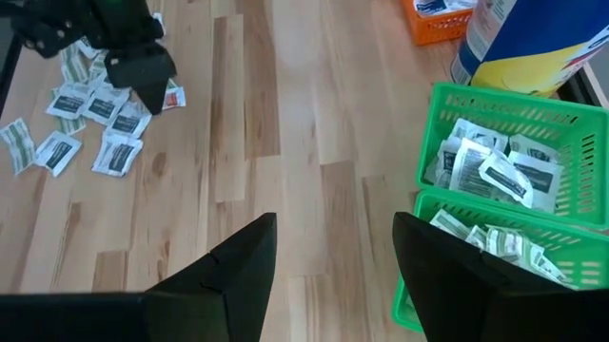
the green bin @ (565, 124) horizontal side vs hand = Right.
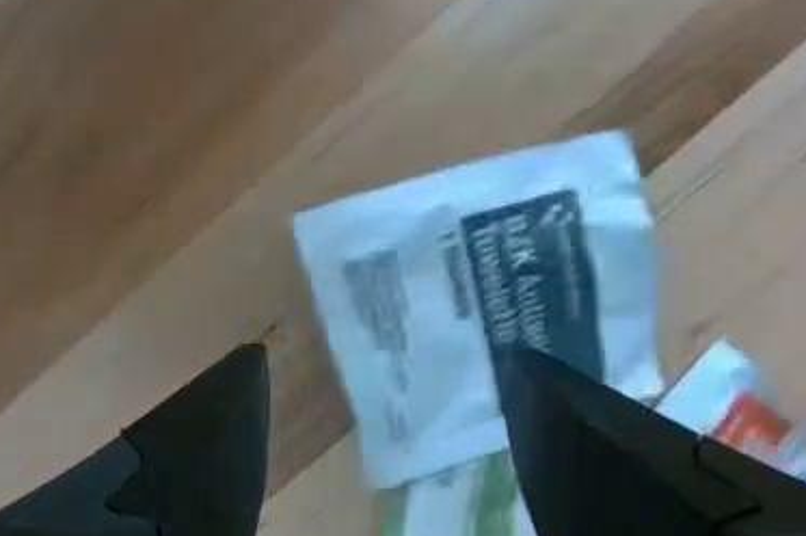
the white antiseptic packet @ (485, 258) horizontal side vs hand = Right.
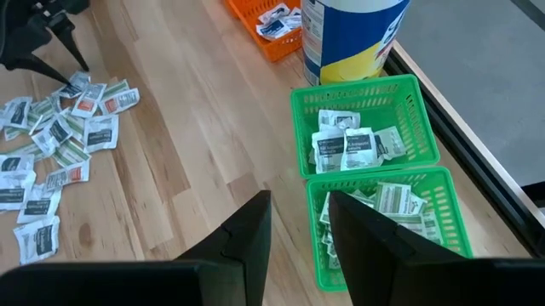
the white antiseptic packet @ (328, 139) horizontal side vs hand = Right.
